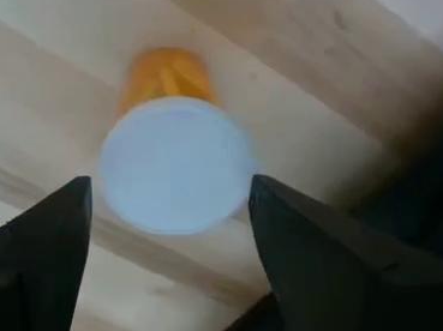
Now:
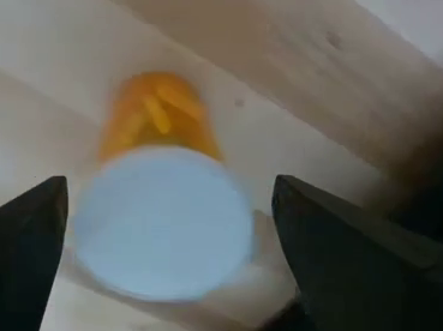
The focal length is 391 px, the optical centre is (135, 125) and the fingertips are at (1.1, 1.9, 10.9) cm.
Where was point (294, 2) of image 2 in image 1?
out of view
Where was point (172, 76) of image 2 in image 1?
[187, 52]
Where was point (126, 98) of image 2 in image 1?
[143, 68]
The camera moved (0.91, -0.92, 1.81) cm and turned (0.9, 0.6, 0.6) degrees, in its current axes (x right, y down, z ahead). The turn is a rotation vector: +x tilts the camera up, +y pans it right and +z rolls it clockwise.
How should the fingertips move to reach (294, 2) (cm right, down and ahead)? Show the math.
In image 1: out of view, so can't triangulate
Depth by eye ≈ 12.6 cm
Right of the camera = (x - centre x) × depth / focal length = (294 - 135) × 12.6 / 391 = 5.1 cm
Down from the camera = (y - centre y) × depth / focal length = (2 - 125) × 12.6 / 391 = -4.0 cm
Offset = (right, down, depth) - fingertips = (5.1, -4.0, 12.6) - (1.1, 1.9, 10.9) = (4.0, -5.9, 1.7) cm
Would closing now pinch that exact spot? no
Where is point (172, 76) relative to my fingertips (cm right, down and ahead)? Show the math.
In image 1: (187, 52)
Lens distortion: small
Corrected for the turn = (187, 52) rotated by (-0.9, -0.6, -0.6) degrees = (182, 58)
Parallax in y = 58 - 76 = -18 px
Pixels from centre = 58 - 125 = -67 px
Depth = (focal length × move down - pixels from centre × move ahead) / parallax = (391 × (-0.92) - (-67) × 1.81) / (-18) = (-359.72 - (-121.27)) / (-18) = -238.45 / (-18) = 13.2 cm
Right of the camera = (x - centre x) × depth / focal length = (172 - 135) × 13.2 / 391 = 1.2 cm
Down from the camera = (y - centre y) × depth / focal length = (76 - 125) × 13.2 / 391 = -1.7 cm
Offset = (right, down, depth) - fingertips = (1.2, -1.7, 13.2) - (1.1, 1.9, 10.9) = (0.1, -3.6, 2.3) cm
Would closing now pinch that exact spot? no
